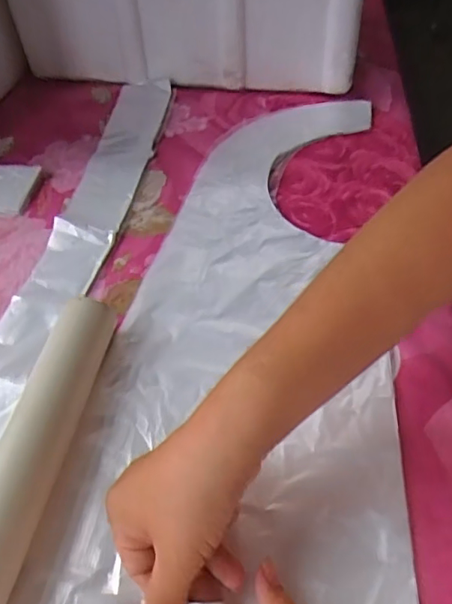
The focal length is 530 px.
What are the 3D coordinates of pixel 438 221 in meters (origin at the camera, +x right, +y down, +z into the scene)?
(0.112, -0.042, 0.271)

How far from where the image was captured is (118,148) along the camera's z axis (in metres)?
0.557

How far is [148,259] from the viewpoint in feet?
1.495

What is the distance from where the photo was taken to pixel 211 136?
0.571m

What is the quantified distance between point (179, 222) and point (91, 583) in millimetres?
290

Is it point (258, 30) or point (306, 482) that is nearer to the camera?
point (306, 482)

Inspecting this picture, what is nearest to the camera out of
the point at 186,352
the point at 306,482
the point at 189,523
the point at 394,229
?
the point at 189,523

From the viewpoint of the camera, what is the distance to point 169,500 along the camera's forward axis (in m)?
0.249

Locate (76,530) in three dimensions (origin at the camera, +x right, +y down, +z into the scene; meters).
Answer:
(-0.087, 0.133, 0.309)

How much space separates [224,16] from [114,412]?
1.477ft

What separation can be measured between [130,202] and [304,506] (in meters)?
0.320

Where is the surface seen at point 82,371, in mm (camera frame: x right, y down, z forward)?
(-97, 48, 363)

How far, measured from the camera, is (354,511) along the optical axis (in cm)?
30.4

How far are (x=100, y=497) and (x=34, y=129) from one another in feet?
1.437

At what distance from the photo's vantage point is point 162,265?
0.439 meters

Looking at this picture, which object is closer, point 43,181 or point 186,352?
point 186,352

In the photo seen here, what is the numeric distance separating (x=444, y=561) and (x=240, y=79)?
1.741 feet

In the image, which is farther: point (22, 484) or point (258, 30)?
point (258, 30)

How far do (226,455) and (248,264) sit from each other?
0.722 feet

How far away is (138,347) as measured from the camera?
0.387 meters

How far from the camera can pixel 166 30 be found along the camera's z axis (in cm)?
60.0

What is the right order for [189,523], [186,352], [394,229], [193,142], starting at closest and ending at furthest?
[189,523], [394,229], [186,352], [193,142]

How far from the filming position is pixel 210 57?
0.597 metres
